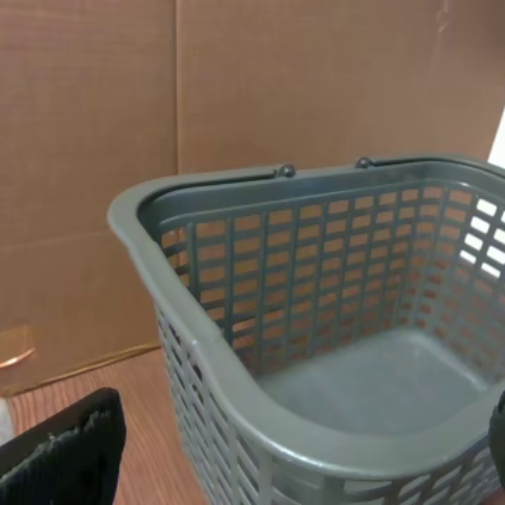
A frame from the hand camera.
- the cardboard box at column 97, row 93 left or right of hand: left
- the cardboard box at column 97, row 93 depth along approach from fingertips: 36.2 cm
